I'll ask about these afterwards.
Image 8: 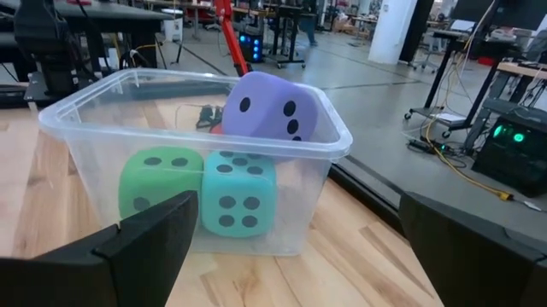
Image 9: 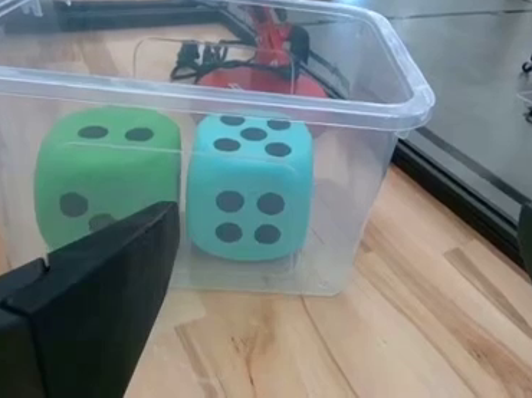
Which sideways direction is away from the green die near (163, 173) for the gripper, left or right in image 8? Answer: right
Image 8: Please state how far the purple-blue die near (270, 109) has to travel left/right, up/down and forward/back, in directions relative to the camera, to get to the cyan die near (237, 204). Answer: left 3.0 cm, down 9.2 cm, back 1.9 cm
